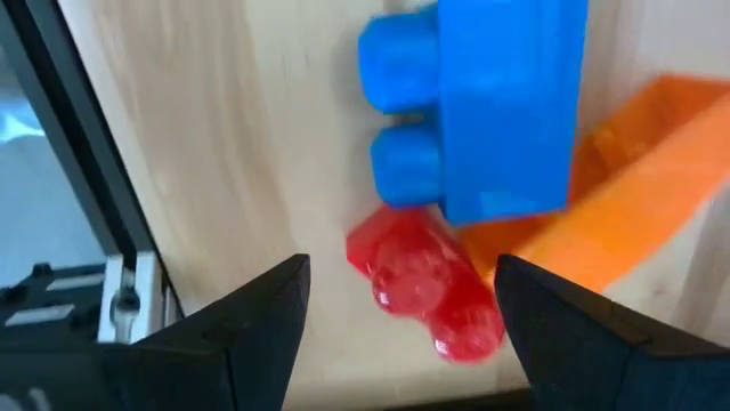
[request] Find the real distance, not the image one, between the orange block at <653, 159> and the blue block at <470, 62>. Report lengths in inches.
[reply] 2.8 inches
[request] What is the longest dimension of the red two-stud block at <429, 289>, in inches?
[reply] 2.5 inches
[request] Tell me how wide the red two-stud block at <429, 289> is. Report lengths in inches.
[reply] 1.2 inches
